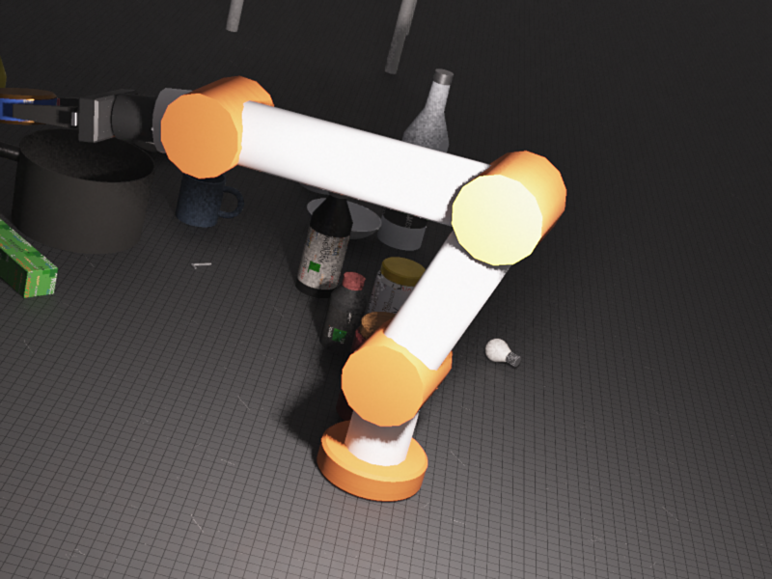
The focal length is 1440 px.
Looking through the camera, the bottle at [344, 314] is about 1.98m away.
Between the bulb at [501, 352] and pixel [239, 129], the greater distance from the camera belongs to the bulb at [501, 352].
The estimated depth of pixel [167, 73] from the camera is 2.93m.
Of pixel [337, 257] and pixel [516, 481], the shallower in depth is pixel [516, 481].
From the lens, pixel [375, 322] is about 1.80m away.
